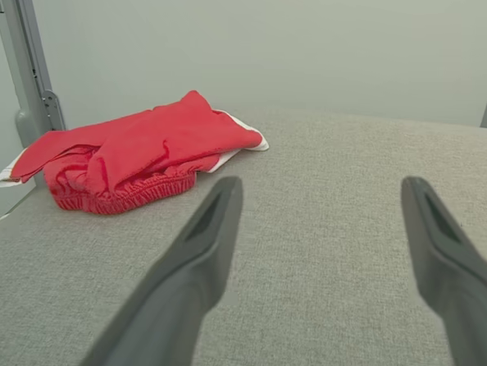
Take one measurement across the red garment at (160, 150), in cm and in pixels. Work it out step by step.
True size ≈ 18.5 cm
Edges: (46, 183), (243, 127)
Apparent size = √((243 − 46)² + (183 − 127)²) = 205 px
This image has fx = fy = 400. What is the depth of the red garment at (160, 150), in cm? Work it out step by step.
Depth = focal length × true size ÷ apparent size = 400 × 18.5 ÷ 205 = 36.1 cm
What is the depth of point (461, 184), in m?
0.401
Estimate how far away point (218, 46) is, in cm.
83.6
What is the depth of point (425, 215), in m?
0.092
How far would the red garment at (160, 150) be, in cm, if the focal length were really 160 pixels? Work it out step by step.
Depth = focal length × true size ÷ apparent size = 160 × 18.5 ÷ 205 = 14.4 cm
